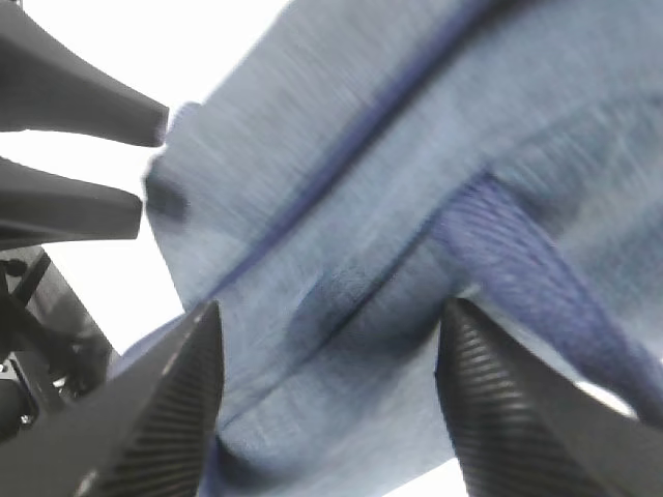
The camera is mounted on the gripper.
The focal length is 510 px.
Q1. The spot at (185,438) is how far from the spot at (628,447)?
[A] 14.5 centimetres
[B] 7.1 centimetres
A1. [B]

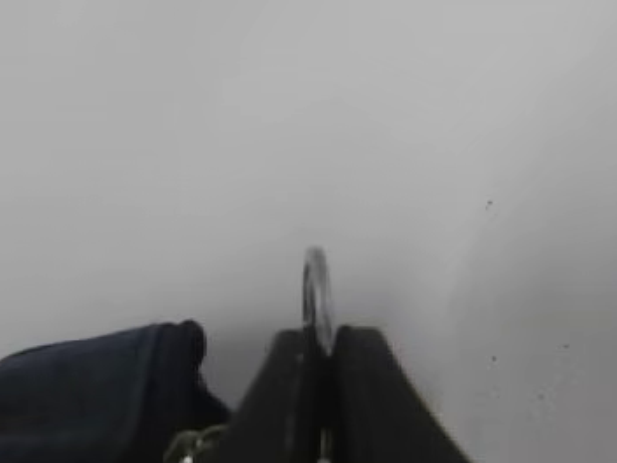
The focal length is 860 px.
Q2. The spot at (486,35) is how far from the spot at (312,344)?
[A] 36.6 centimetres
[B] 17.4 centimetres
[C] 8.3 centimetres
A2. [B]

